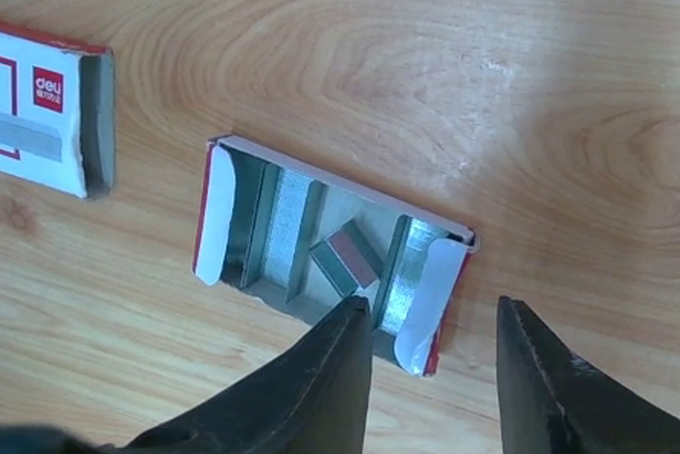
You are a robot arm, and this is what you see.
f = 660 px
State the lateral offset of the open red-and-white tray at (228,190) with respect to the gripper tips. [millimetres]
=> About 44 mm left.
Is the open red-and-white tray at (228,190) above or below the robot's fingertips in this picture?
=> The open red-and-white tray at (228,190) appears above the robot's fingertips in the picture.
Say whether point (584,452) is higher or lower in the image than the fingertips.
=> Point (584,452) is lower in the image.
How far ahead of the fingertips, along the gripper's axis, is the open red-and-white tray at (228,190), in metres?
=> 0.029 m forward.
